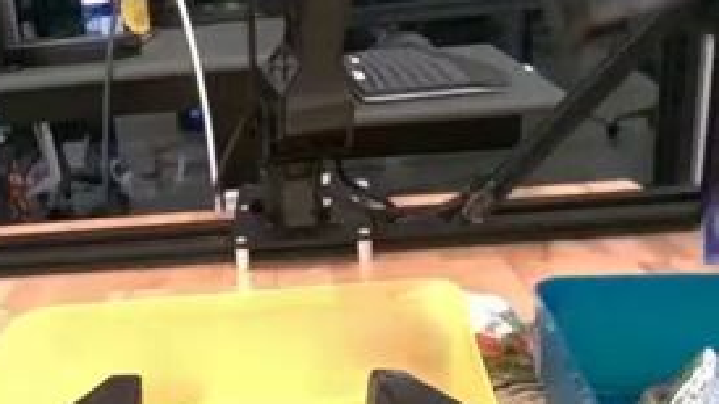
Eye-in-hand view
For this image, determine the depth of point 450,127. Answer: The depth is 112.0 cm.
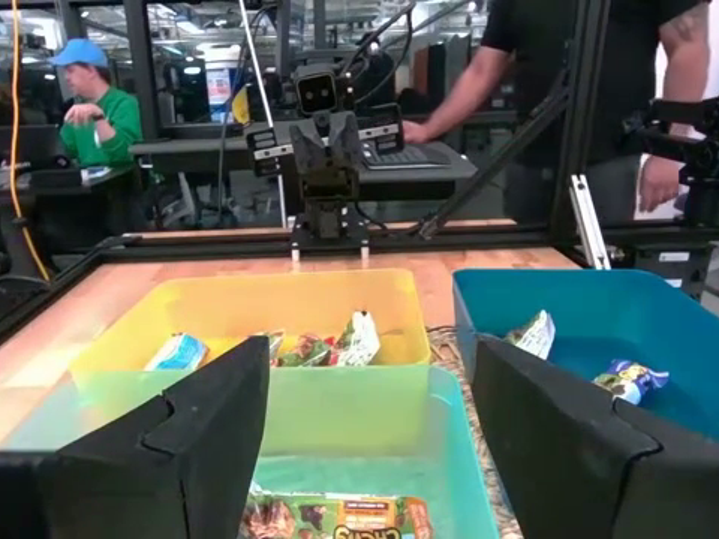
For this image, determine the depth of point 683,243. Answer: The depth is 80.7 cm.
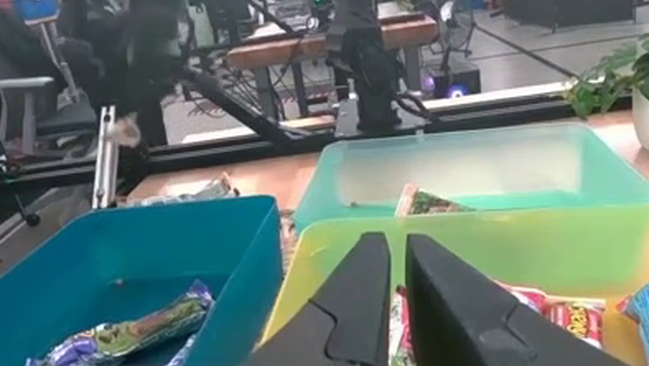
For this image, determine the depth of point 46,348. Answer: The depth is 41.0 cm.
